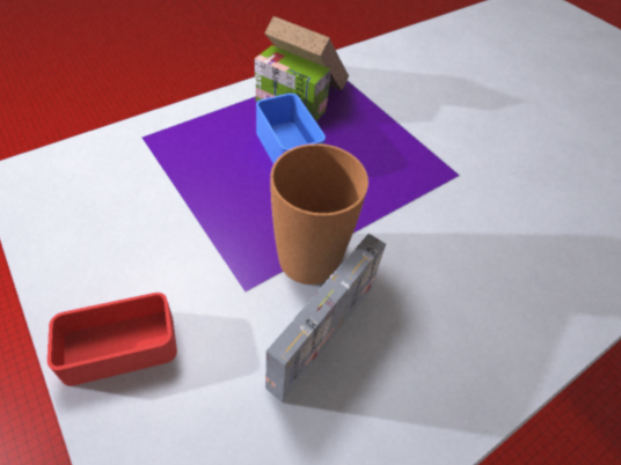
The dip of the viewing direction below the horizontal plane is 53°.
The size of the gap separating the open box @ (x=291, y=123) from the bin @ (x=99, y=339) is 204 millimeters.
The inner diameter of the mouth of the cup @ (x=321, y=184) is 78 millimeters.
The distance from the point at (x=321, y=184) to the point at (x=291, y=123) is 188 millimeters.
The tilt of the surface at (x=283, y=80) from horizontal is 90°.
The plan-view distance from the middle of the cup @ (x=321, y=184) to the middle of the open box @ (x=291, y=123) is 164 millimeters.
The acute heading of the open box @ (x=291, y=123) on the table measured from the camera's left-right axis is 65°.
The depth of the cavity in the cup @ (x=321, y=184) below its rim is 119 millimeters.
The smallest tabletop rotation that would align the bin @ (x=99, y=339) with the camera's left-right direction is 17°.
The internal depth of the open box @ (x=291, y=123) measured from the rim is 44 millimeters.
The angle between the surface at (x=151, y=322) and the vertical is 89°.
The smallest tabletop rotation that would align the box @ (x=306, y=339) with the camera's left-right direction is 53°.
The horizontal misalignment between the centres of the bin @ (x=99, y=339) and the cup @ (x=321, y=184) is 194 millimeters.
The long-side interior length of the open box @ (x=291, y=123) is 89 millimeters.
